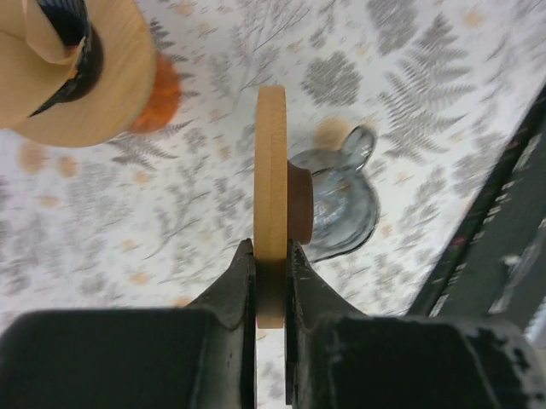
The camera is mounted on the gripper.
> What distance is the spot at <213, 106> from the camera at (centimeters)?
35.9 centimeters, roughly.
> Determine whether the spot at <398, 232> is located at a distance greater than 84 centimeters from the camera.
no
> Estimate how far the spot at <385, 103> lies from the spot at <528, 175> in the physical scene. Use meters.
About 0.186 meters apart.
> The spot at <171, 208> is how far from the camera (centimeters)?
Somewhere near 37.4 centimeters.
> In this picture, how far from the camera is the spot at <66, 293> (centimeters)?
Around 38.6 centimeters.
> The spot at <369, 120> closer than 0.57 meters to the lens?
yes
